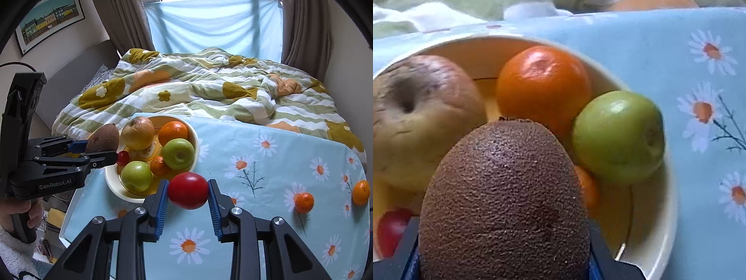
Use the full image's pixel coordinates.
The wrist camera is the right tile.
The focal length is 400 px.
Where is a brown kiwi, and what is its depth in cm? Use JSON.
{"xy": [505, 233], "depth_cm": 9.2}
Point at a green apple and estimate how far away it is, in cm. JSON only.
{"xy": [617, 136], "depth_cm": 20.0}
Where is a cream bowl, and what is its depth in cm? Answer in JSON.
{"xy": [663, 210], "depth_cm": 21.1}
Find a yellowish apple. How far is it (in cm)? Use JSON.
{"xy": [411, 113], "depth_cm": 19.0}
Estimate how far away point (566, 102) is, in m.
0.23
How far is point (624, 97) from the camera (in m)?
0.21
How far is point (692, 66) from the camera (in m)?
0.32
